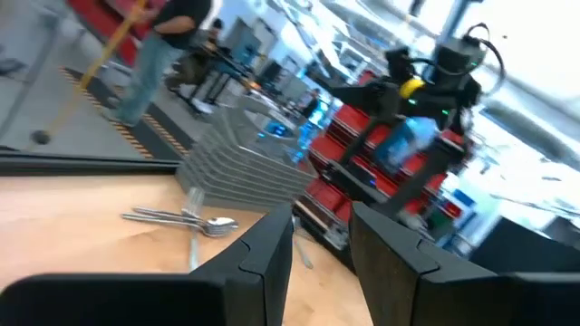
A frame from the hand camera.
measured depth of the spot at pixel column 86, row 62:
3.6 m
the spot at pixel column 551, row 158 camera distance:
4.1 m
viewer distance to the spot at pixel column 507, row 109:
4.0 m
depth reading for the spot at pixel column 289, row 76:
4.9 m
